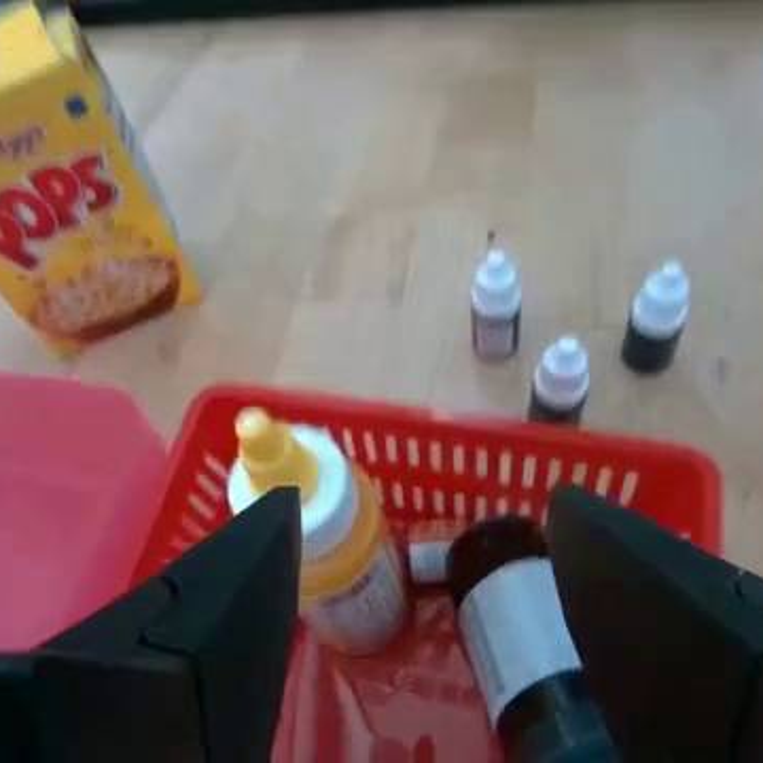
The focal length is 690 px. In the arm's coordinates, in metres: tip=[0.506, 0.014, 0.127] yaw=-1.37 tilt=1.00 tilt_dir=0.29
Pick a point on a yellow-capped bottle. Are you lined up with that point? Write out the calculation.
Yellow-capped bottle: pixel (355, 590)
Spot straight below the gripper: (451, 691)
Offset right in the image ≈ -0.020 m
Offset up in the image ≈ 0.011 m
Image right, in the arm's axes = (cos(yaw), sin(yaw)) = (cos(-1.37), sin(-1.37)) = (0.199, -0.980)
Image up, in the arm's axes = (-sin(yaw), cos(yaw)) = (0.980, 0.199)
Move = offset right · image right + offset up · image up = -0.020 · (0.199, -0.980) + 0.011 · (0.980, 0.199) = (0.007, 0.022) m
Goal = tip + move = (0.506, 0.014) + (0.007, 0.022) = (0.513, 0.036) m
Distance to move = √(0.007² + 0.022²) = 0.023 m
Lined up (within 0.02 m)? 0.023 ≥ 0.02, so no
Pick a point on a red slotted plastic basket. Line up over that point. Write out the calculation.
Red slotted plastic basket: pixel (386, 706)
Spot straight below the gripper: (451, 691)
Offset right in the image ≈ -0.019 m
Offset up in the image ≈ -0.003 m
Image right, in the arm's axes = (cos(yaw), sin(yaw)) = (cos(-1.37), sin(-1.37)) = (0.199, -0.980)
Image up, in the arm's axes = (-sin(yaw), cos(yaw)) = (0.980, 0.199)
Move = offset right · image right + offset up · image up = -0.019 · (0.199, -0.980) + (-0.003) · (0.980, 0.199) = (-0.007, 0.018) m
Goal = tip + move = (0.506, 0.014) + (-0.007, 0.018) = (0.499, 0.032) m
Distance to move = √((-0.007)² + 0.018²) = 0.019 m
Lined up before moving (within 0.02 m)? 0.019 < 0.02, so yes
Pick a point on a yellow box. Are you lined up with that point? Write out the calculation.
Yellow box: pixel (1, 138)
Spot straight below the gripper: (451, 691)
Offset right in the image ≈ -0.131 m
Offset up in the image ≈ 0.152 m
Image right, in the arm's axes = (cos(yaw), sin(yaw)) = (cos(-1.37), sin(-1.37)) = (0.199, -0.980)
Image up, in the arm's axes = (-sin(yaw), cos(yaw)) = (0.980, 0.199)
Move = offset right · image right + offset up · image up = -0.131 · (0.199, -0.980) + 0.152 · (0.980, 0.199) = (0.123, 0.159) m
Goal = tip + move = (0.506, 0.014) + (0.123, 0.159) = (0.629, 0.173) m
Distance to move = √(0.123² + 0.159²) = 0.201 m
Lined up (within 0.02 m)? 0.201 ≥ 0.02, so no
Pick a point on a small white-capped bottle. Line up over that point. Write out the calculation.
Small white-capped bottle: pixel (660, 308)
Spot straight below the gripper: (451, 691)
Offset right in the image ≈ 0.080 m
Offset up in the image ≈ 0.107 m
Image right, in the arm's axes = (cos(yaw), sin(yaw)) = (cos(-1.37), sin(-1.37)) = (0.199, -0.980)
Image up, in the arm's axes = (-sin(yaw), cos(yaw)) = (0.980, 0.199)
Move = offset right · image right + offset up · image up = 0.080 · (0.199, -0.980) + 0.107 · (0.980, 0.199) = (0.121, -0.057) m
Goal = tip + move = (0.506, 0.014) + (0.121, -0.057) = (0.627, -0.043) m
Distance to move = √(0.121² + (-0.057)²) = 0.134 m
Lined up before moving (within 0.02 m)? 0.134 ≥ 0.02, so no
